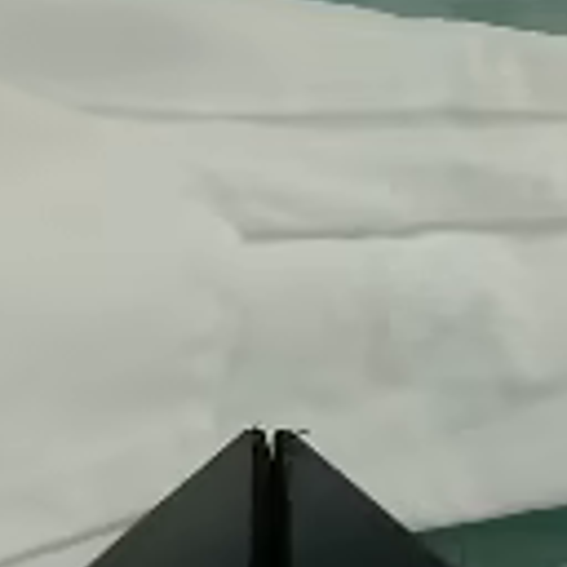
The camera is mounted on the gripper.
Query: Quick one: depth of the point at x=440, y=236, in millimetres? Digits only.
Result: 381
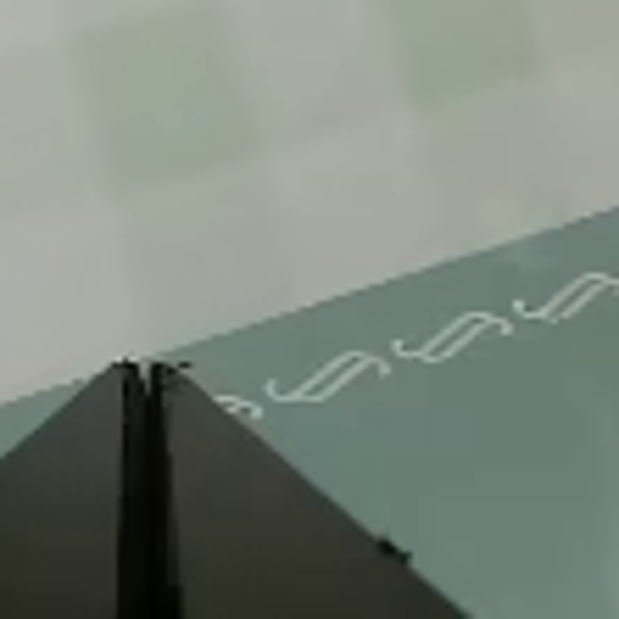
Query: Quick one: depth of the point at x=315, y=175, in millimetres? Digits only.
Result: 333
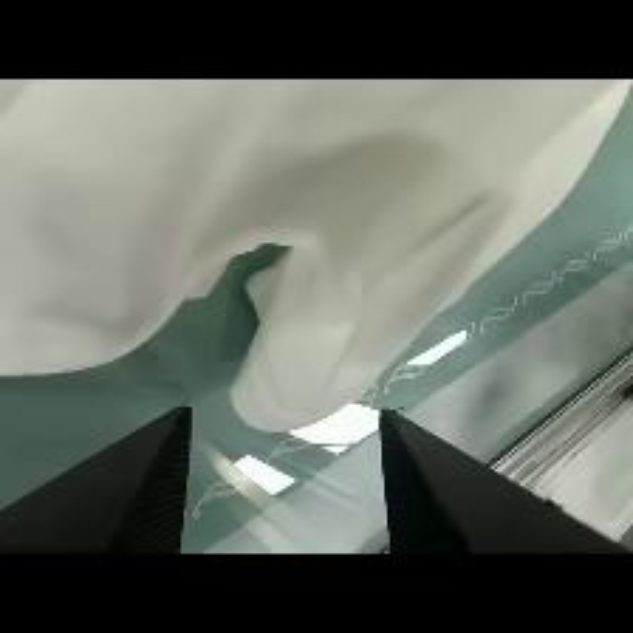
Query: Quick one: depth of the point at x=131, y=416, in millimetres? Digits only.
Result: 250
